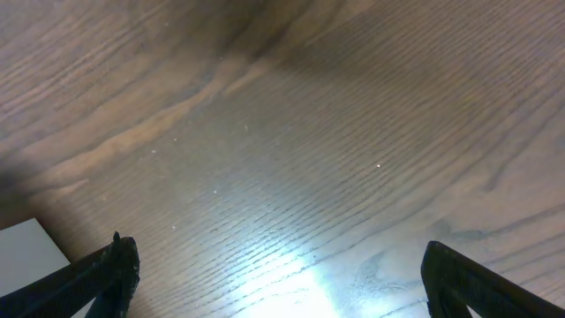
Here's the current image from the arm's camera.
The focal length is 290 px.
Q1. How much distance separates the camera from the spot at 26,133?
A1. 24.1 cm.

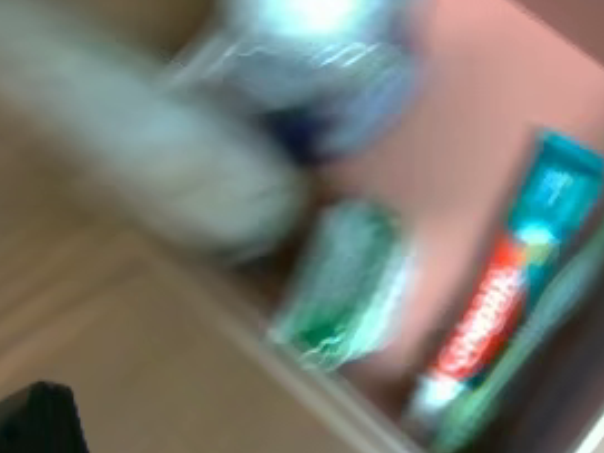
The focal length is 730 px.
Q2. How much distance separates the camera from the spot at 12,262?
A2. 37.1 cm.

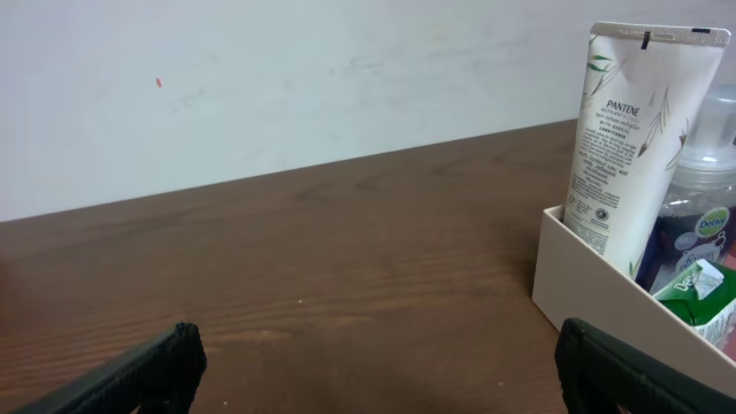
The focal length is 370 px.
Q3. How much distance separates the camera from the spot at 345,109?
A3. 57.4 cm.

